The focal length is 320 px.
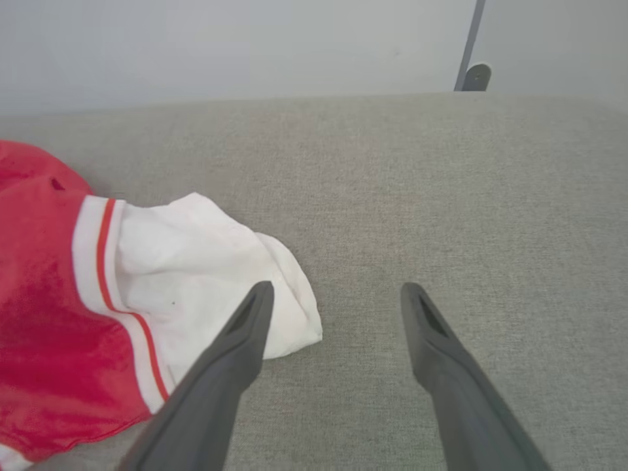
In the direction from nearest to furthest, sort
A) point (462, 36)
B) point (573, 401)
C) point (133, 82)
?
point (573, 401), point (462, 36), point (133, 82)

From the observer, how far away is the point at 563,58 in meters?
0.47

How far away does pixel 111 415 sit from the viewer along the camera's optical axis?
0.17 meters

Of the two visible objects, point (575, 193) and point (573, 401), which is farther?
point (575, 193)

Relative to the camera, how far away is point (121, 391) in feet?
0.58

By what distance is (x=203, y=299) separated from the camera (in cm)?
18.1

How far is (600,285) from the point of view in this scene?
7.75 inches

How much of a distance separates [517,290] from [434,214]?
0.07 metres

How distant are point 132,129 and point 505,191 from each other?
35.3cm

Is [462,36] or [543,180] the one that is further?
[462,36]

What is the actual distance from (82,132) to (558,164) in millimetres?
459

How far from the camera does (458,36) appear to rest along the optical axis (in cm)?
44.4

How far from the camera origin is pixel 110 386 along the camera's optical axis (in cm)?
17.6

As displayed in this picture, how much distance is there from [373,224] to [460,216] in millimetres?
65

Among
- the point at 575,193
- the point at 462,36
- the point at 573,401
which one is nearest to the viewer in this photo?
the point at 573,401

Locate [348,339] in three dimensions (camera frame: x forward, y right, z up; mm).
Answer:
(192, 20, -62)

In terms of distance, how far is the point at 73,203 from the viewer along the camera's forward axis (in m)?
0.17

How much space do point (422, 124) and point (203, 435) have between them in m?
0.30

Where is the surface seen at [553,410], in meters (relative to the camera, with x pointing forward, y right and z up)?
(0.162, 0.127, -0.093)

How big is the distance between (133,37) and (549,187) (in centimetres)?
56.7

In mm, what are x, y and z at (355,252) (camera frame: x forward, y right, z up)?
(221, 28, -12)

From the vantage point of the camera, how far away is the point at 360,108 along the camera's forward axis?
0.33 m
